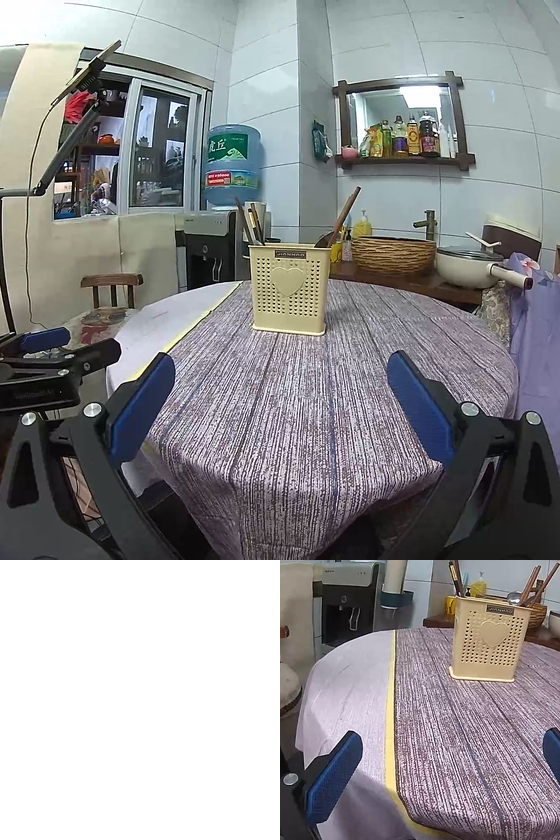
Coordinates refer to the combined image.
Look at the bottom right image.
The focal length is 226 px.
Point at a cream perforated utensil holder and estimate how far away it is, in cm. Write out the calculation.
Location: (487, 647)
Opposite edges: (453, 637), (523, 643)
Span in pixels = sqrt((523 - 453)^2 + (643 - 637)^2) = 70 px
Actual span ≈ 13.7 cm
Depth = focal length * actual span / span in pixels = 226 * 13.7 / 70 = 44.2 cm
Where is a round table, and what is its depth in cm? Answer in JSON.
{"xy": [488, 732], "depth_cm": 28.5}
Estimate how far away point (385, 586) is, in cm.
90.5
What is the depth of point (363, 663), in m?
0.444
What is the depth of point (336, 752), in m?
0.084
